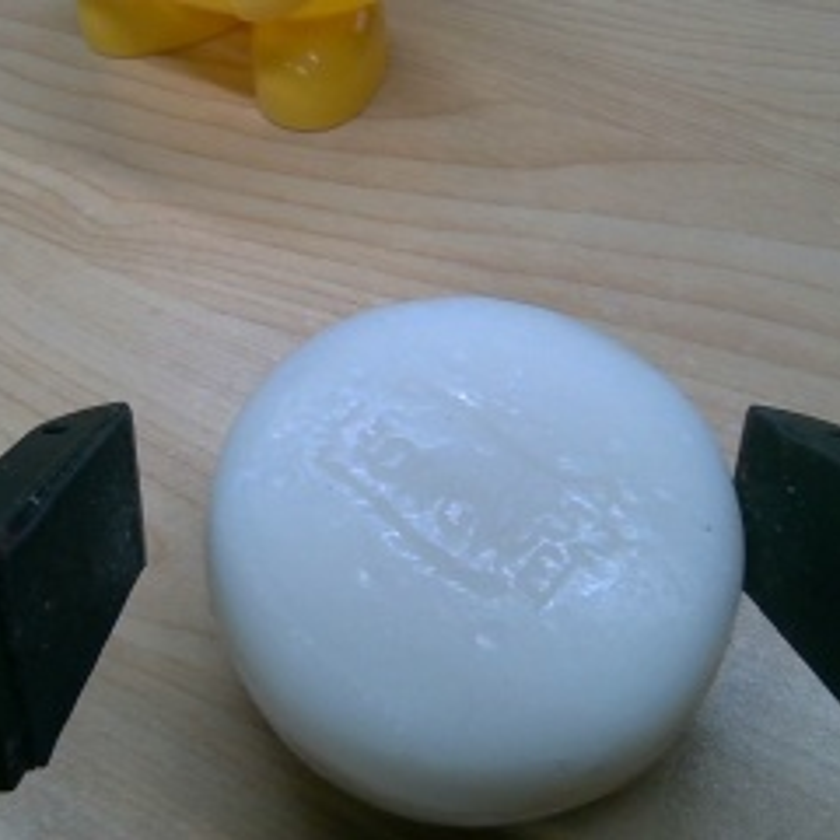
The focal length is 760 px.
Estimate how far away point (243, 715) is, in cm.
11.1
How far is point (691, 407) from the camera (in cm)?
9.5
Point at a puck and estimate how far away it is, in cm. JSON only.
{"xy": [477, 540], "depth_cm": 8.4}
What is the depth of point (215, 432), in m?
0.14
